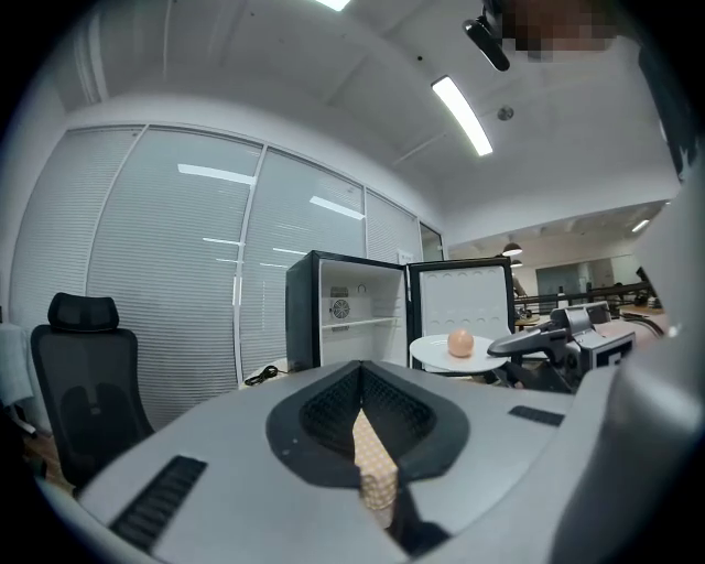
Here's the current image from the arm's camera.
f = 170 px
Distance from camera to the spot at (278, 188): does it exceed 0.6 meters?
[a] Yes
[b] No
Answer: [a] Yes
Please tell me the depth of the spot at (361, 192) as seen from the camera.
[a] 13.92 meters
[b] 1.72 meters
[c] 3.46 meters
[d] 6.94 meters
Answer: [b] 1.72 meters
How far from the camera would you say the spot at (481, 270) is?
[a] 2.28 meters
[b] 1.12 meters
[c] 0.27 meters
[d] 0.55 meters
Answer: [d] 0.55 meters
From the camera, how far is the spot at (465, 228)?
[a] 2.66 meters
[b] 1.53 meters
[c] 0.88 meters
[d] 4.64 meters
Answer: [a] 2.66 meters
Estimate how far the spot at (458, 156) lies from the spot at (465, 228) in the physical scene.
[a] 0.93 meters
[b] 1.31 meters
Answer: [b] 1.31 meters
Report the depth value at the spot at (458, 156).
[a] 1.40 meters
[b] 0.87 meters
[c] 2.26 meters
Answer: [c] 2.26 meters
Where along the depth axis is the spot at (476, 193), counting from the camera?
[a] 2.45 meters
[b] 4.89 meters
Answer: [a] 2.45 meters
